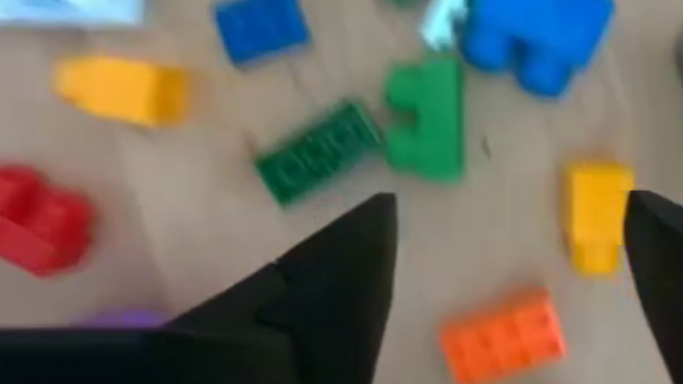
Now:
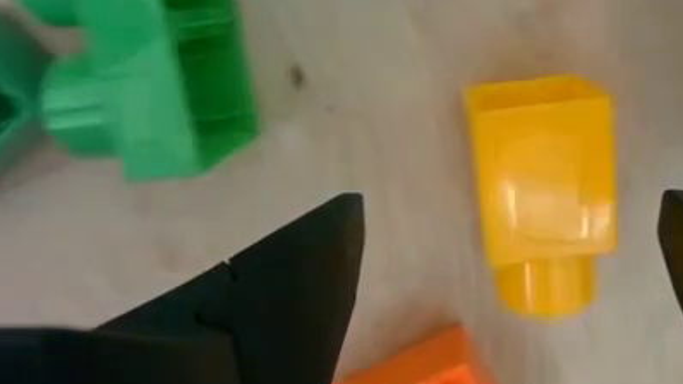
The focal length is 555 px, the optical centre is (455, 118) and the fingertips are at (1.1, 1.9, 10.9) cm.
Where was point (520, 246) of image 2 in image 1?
[585, 236]
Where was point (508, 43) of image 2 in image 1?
[586, 146]
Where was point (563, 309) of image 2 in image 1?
[602, 270]
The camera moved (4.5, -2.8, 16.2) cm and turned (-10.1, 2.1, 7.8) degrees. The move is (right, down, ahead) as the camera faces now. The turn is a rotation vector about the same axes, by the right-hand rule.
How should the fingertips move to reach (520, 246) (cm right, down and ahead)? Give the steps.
Match in image 1: (585, 236)
Lens distortion: small
Without the rotation = (585, 236) rotated by (10.1, -2.1, -7.8) degrees = (569, 119)
Disparity in y = 119 - 246 = -127 px
Pixels from centre = 119 - 118 = 1 px
Depth = (focal length · move down - pixels from centre · move ahead) / disparity = (555 · (-2.8) - 1 · 16.2) / (-127) = (-1554 - 16.2) / (-127) = -1570.2 / (-127) = 12.4 cm
Right of the camera = (x - centre x) · depth / focal length = (520 - 455) · 12.4 / 555 = 1.5 cm
Down from the camera = (y - centre y) · depth / focal length = (246 - 118) · 12.4 / 555 = 2.9 cm
Offset = (right, down, depth) - fingertips = (1.5, 2.9, 12.4) - (1.1, 1.9, 10.9) = (0.4, 1.0, 1.5) cm
Between the fingers? maybe
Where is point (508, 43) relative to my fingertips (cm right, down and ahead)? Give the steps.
Match in image 1: (586, 146)
Lens distortion: small
Without the rotation = (586, 146) rotated by (10.1, -2.1, -7.8) degrees = (562, 31)
Disparity in x = 562 - 508 = 54 px
Pixels from centre = 562 - 455 = 107 px
Depth = (focal length · move right - pixels from centre · move ahead) / disparity = (555 · 4.5 - 107 · 16.2) / 54 = (2497.5 - 1733.4) / 54 = 764.1 / 54 = 14.2 cm
Right of the camera = (x - centre x) · depth / focal length = (508 - 455) · 14.2 / 555 = 1.4 cm
Down from the camera = (y - centre y) · depth / focal length = (43 - 118) · 14.2 / 555 = -1.9 cm
Offset = (right, down, depth) - fingertips = (1.4, -1.9, 14.2) - (1.1, 1.9, 10.9) = (0.3, -3.8, 3.3) cm
Between the fingers? no
